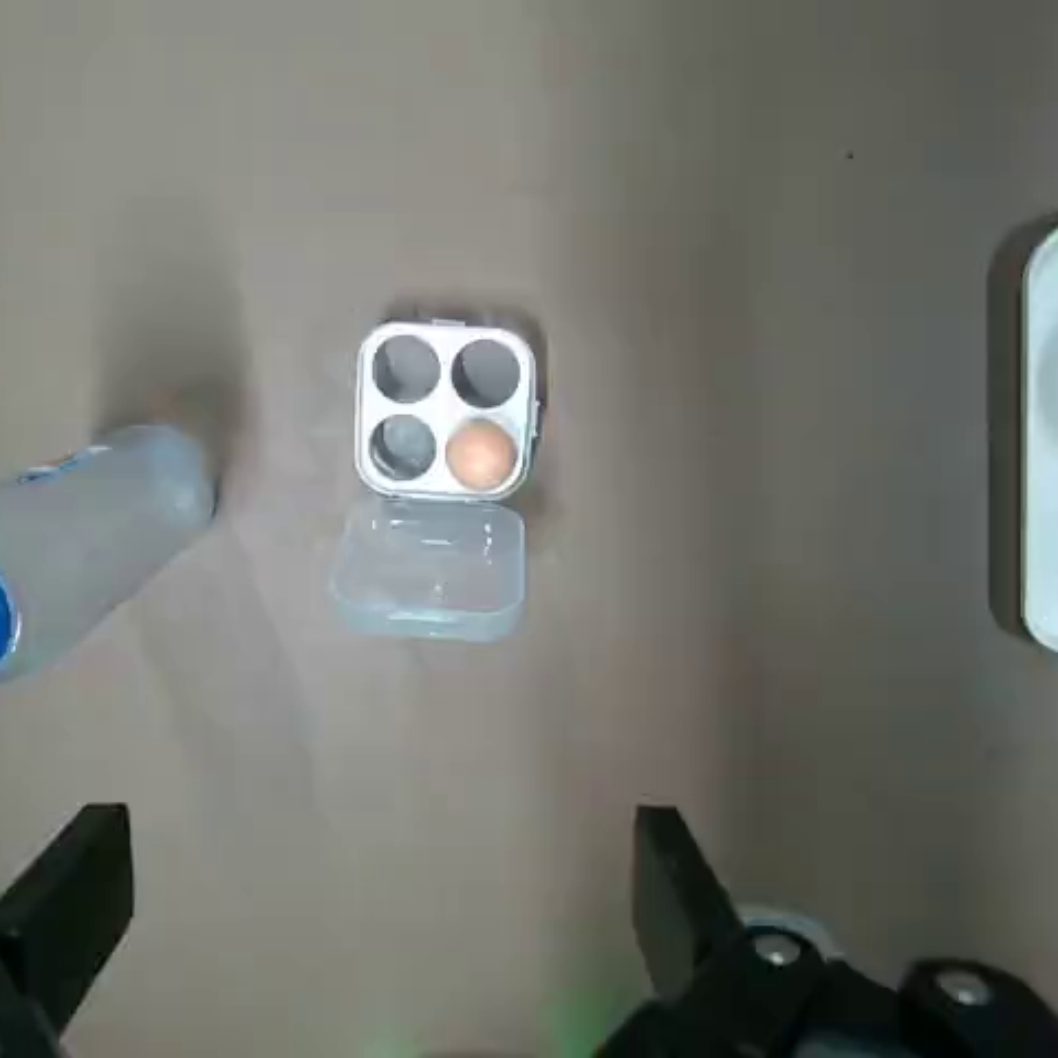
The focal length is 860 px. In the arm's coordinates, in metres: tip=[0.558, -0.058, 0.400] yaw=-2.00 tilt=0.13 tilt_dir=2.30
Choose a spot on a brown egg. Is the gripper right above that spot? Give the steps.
Brown egg: at (481, 452)
Where the gripper would land: (461, 479)
Gap right in the picture ≈ 0.012 m
Gap up in the picture ≈ 0.017 m
Picture right, in the arm's axes = (cos(yaw), sin(yaw)) = (cos(-2.00), sin(-2.00)) = (-0.416, -0.909)
Picture up, in the arm's axes = (-sin(yaw), cos(yaw)) = (0.909, -0.416)
Move = gap right * picture right + gap up * picture up = 0.012 * (-0.416, -0.909) + 0.017 * (0.909, -0.416) = (0.010, -0.018) m
New position = tip + move = (0.558, -0.058) + (0.010, -0.018) = (0.568, -0.076) m
Length of the move = sqrt(0.010^2 + (-0.018)^2) = 0.021 m
Lined up (within 0.02 m)? 0.021 >= 0.02, so no
